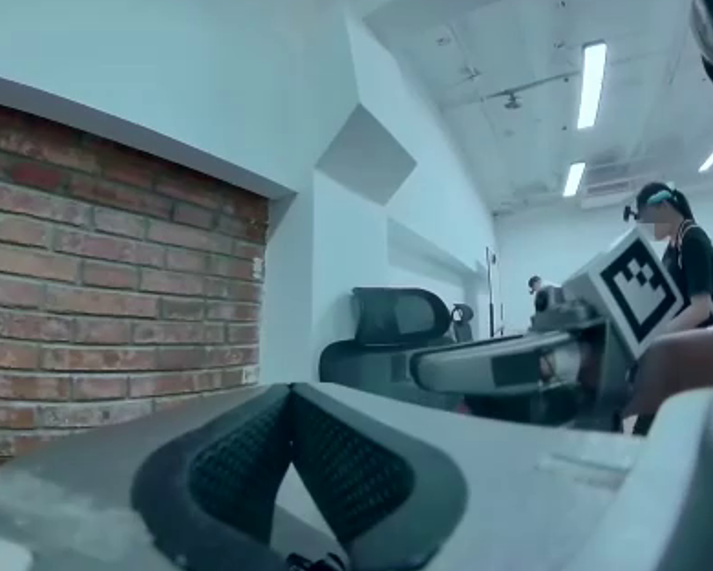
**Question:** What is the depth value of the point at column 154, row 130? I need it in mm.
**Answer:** ~360 millimeters

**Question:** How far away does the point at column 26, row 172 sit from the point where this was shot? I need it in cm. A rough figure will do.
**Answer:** ~24 centimeters

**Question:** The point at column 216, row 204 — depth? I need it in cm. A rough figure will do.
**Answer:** ~63 centimeters

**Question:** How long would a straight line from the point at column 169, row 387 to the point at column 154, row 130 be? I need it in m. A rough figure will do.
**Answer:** ~0.56 meters

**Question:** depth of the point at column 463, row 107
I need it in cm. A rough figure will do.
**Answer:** ~259 centimeters

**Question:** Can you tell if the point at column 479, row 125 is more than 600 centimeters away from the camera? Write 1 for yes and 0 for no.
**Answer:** 0

